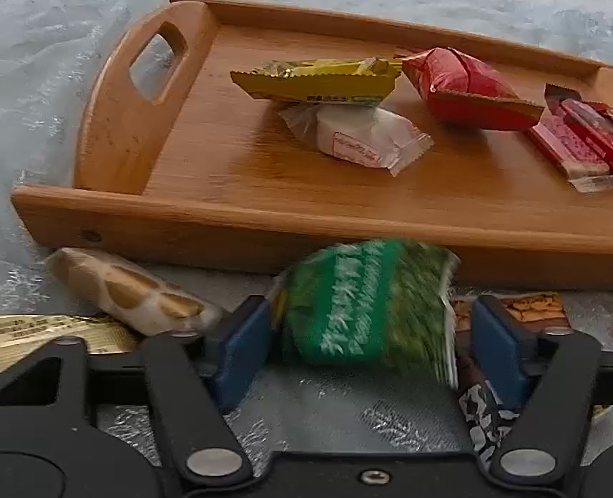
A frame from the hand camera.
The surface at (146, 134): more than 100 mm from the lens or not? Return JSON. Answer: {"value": true}
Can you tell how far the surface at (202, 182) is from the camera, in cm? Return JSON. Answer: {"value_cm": 22.5}
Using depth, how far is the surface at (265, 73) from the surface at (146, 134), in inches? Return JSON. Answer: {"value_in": 2.4}
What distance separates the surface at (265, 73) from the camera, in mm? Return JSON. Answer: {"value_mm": 239}
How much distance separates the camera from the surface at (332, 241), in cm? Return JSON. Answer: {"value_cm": 18.2}
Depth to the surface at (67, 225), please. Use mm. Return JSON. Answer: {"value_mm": 180}
